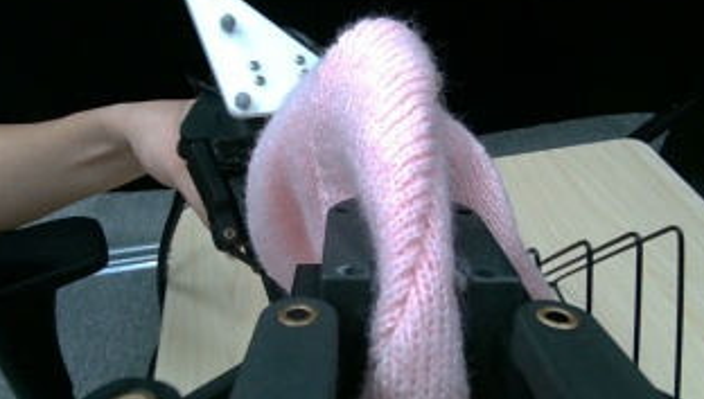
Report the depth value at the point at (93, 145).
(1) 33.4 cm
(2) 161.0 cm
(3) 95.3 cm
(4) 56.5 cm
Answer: 1
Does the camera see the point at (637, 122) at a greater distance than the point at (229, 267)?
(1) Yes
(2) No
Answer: 1
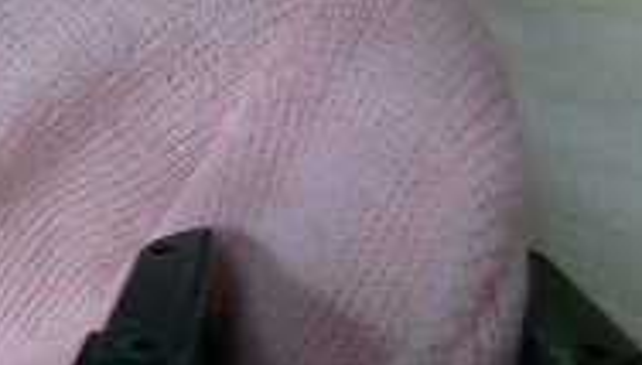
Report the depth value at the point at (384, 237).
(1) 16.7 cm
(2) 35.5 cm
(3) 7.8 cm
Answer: 3
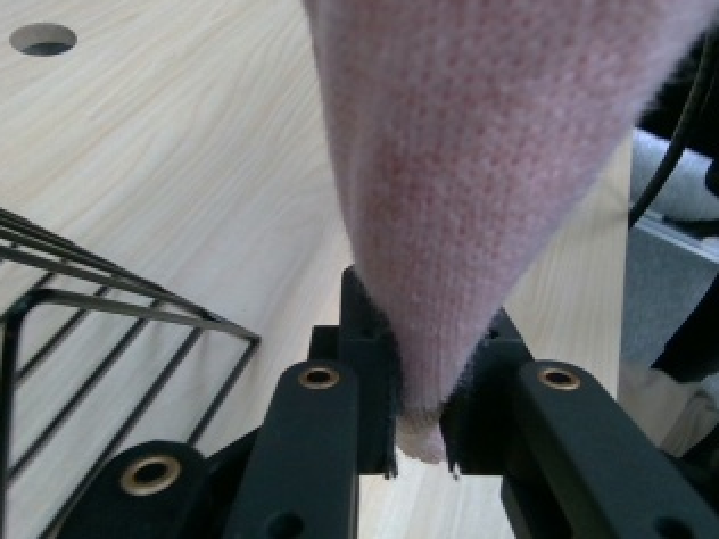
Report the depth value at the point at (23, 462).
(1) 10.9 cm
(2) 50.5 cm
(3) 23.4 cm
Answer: 3
